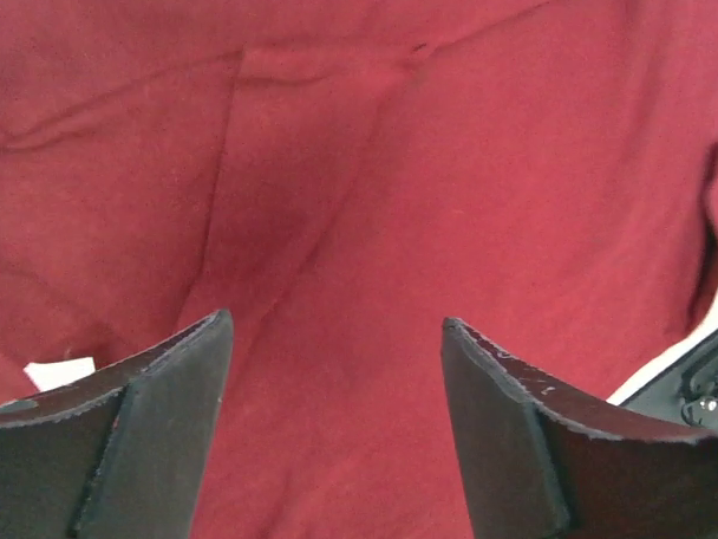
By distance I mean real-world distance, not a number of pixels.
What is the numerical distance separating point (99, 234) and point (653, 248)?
402mm

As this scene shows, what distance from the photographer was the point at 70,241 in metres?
0.196

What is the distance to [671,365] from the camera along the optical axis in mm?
424

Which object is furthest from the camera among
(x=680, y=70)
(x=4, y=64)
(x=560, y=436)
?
(x=680, y=70)

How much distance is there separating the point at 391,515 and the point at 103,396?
0.270 meters

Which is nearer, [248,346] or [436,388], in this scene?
[248,346]

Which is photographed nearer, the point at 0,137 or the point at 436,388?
the point at 0,137

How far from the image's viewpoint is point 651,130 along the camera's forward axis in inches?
13.97

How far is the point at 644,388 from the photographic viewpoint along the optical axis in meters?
0.411

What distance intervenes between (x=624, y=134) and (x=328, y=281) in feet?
0.832

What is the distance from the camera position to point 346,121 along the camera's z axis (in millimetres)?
242

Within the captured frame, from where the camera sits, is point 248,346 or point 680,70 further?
point 680,70

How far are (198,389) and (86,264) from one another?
119 mm

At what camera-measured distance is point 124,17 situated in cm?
19.1

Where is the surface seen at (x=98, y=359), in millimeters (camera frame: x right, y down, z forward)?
(-120, 42, 209)

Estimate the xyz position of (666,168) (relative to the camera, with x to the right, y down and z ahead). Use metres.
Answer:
(0.247, -0.081, 0.370)

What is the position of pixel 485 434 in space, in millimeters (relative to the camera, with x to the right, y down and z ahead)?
(27, 35, 99)

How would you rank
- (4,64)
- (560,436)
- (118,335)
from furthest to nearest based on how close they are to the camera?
1. (118,335)
2. (4,64)
3. (560,436)

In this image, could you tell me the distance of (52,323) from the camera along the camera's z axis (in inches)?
7.82

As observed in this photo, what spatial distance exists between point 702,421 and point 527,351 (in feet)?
0.809

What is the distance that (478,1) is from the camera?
0.267 metres

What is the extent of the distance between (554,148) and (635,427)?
0.285m

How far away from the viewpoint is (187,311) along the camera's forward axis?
224 millimetres
